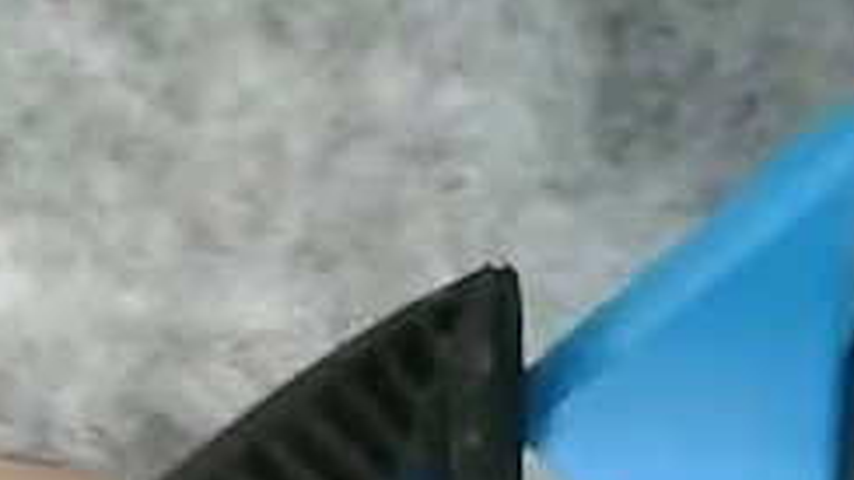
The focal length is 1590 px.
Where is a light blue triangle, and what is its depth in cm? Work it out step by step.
Pixel: (687, 411)
Edge pixels: (536, 369), (846, 399)
Apparent size = √((846 - 536)² + (399 - 369)²) = 311 px
Actual size ≈ 2.4 cm
Depth = focal length · actual size / apparent size = 1590 · 2.4 / 311 = 12.3 cm
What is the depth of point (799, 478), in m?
0.127
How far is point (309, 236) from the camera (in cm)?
14.2
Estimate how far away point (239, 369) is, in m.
0.147
